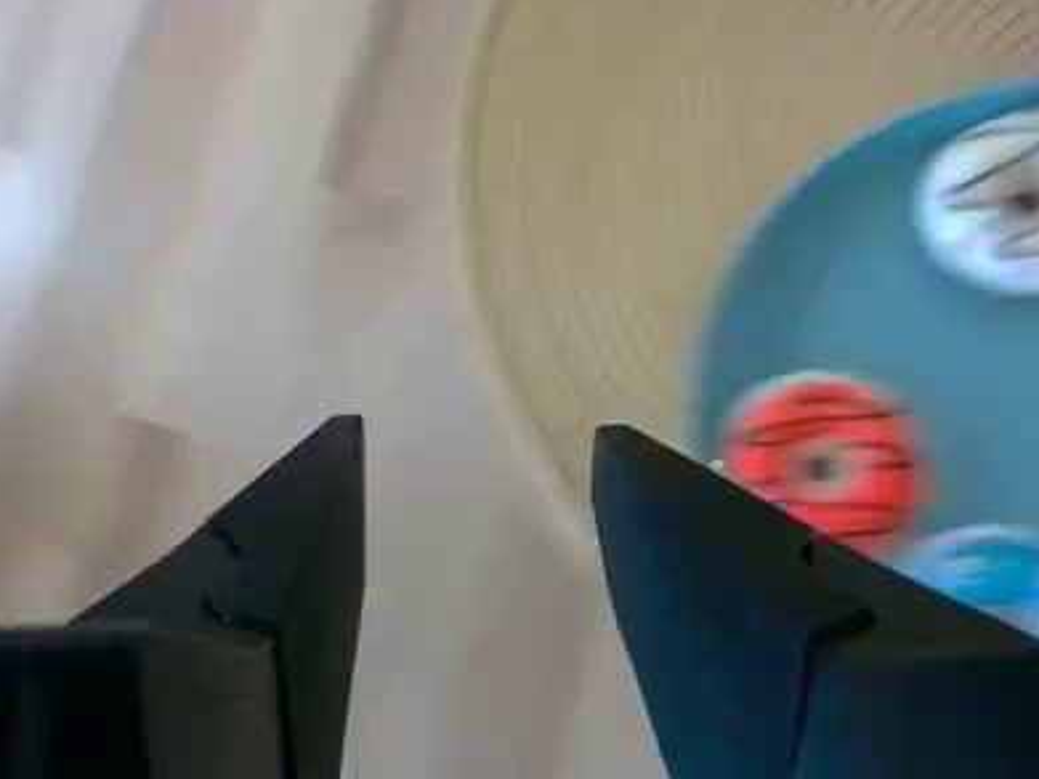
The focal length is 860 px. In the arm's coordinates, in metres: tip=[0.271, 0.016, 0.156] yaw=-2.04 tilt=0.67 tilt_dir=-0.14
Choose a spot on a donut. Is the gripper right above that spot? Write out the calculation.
Donut: pixel (1037, 192)
Spot straight below the gripper: (579, 514)
Error right in the image ≈ 0.122 m
Error up in the image ≈ 0.076 m
Image right, in the arm's axes = (cos(yaw), sin(yaw)) = (cos(-2.04), sin(-2.04)) = (-0.452, -0.892)
Image up, in the arm's axes = (-sin(yaw), cos(yaw)) = (0.892, -0.452)
Move = error right × image right + error up × image up = 0.122 × (-0.452, -0.892) + 0.076 × (0.892, -0.452) = (0.013, -0.143) m
Goal = tip + move = (0.271, 0.016) + (0.013, -0.143) = (0.284, -0.127) m
Distance to move = √(0.013² + (-0.143)²) = 0.144 m
Lined up (within 0.02 m)? 0.144 ≥ 0.02, so no
